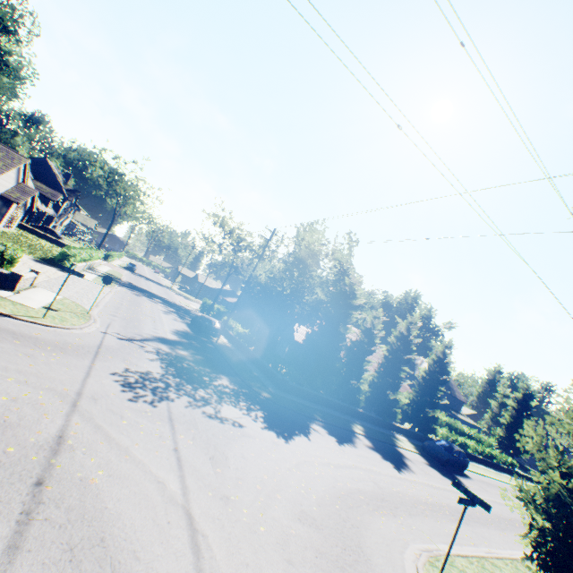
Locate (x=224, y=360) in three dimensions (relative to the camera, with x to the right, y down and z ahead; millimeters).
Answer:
(-4608, 5470, 21219)

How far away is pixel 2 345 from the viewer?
8547 millimetres

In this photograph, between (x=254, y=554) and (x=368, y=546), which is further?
(x=368, y=546)

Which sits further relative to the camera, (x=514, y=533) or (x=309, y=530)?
(x=514, y=533)

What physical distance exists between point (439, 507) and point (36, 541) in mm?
15509

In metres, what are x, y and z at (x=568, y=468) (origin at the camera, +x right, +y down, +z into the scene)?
(5.23, 3.38, 5.31)

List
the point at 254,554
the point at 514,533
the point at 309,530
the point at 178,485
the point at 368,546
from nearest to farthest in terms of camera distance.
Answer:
the point at 254,554 → the point at 178,485 → the point at 309,530 → the point at 368,546 → the point at 514,533

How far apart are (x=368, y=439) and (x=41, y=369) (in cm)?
1849

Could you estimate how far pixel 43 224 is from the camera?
48.3 metres

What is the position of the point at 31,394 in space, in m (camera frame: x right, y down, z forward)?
(-6.27, 2.65, 7.05)

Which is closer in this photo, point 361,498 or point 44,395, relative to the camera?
point 44,395

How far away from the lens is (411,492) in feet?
43.6

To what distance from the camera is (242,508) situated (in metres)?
6.73

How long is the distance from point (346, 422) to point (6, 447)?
19.2 metres

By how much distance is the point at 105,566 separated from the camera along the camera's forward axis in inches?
164

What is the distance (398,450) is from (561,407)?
17.2 metres

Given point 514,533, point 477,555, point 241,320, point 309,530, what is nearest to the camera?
point 309,530

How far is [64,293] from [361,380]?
24.2 meters

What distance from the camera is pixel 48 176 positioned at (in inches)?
1887

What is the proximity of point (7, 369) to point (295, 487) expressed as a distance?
28.4ft

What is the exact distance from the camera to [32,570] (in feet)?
12.2

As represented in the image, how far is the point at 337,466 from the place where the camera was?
12008mm

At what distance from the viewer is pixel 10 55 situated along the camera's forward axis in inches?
2391
